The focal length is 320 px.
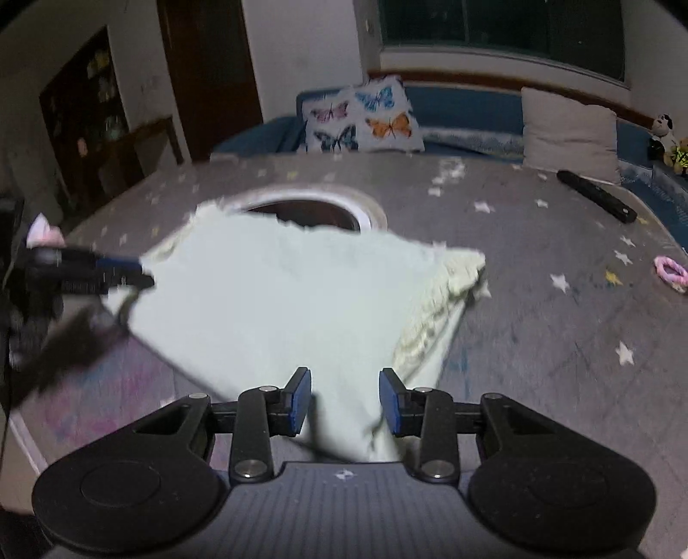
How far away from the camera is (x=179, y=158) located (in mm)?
2540

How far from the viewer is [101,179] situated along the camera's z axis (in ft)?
10.709

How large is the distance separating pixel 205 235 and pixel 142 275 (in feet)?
0.401

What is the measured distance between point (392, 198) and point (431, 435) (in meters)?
0.377

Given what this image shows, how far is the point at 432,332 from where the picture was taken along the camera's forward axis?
0.214 m

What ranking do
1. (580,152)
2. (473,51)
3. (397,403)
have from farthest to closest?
(473,51)
(580,152)
(397,403)

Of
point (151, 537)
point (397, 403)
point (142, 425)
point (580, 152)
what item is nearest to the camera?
point (151, 537)

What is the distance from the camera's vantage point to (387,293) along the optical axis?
259mm

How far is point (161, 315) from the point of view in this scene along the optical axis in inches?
10.84

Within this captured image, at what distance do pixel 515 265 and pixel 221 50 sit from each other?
2.649m

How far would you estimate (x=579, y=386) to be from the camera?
17.0 cm

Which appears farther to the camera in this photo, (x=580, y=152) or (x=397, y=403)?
(x=580, y=152)

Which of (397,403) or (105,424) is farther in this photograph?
(105,424)

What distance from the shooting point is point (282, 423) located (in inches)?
3.69

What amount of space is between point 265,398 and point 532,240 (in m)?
0.326

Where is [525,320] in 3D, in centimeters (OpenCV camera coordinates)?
(14.3, 1.8, 22.3)

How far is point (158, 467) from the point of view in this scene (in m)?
0.049

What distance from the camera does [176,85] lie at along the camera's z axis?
202.9 cm

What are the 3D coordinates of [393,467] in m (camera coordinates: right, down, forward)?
(0.010, 0.033, 0.055)

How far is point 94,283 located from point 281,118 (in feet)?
6.349

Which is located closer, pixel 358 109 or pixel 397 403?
pixel 397 403

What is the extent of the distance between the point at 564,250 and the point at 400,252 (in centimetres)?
18.8

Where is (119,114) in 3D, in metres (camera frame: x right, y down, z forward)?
(-2.446, -1.987, 2.356)
